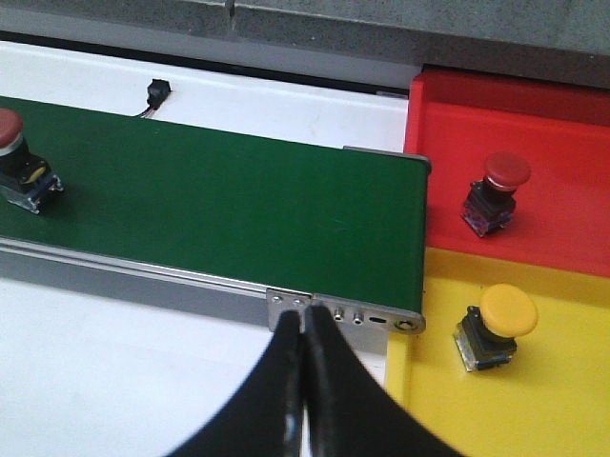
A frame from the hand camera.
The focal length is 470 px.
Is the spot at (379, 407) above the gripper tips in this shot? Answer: Nope
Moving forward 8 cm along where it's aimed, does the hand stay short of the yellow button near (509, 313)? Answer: Yep
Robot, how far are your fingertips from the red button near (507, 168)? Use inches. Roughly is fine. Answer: 13 in
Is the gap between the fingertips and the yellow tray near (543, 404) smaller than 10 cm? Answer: Nope
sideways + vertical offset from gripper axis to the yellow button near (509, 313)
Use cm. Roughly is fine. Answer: Right: 13 cm; down: 10 cm
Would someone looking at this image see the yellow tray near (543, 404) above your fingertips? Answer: Nope
